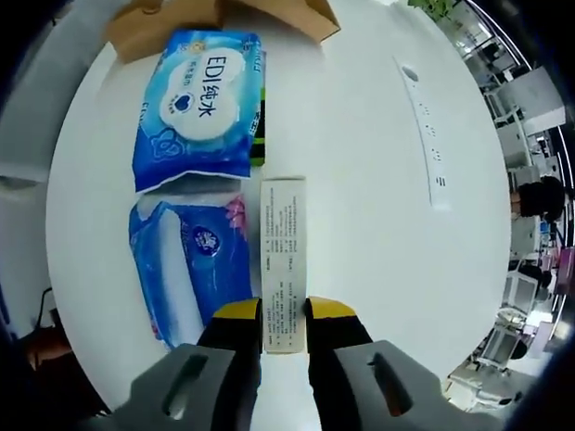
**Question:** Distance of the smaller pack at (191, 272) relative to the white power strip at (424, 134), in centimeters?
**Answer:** It comes to 33.2 centimeters.

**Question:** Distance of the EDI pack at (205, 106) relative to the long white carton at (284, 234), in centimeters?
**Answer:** It comes to 12.2 centimeters.

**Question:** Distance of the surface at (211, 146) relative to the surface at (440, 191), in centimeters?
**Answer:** It comes to 30.1 centimeters.

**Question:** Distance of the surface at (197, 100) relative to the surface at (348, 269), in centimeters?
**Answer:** It comes to 21.2 centimeters.

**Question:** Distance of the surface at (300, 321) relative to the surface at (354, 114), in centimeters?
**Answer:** It comes to 21.8 centimeters.

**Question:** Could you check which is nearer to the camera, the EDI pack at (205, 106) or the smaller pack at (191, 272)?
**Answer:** Closer: the smaller pack

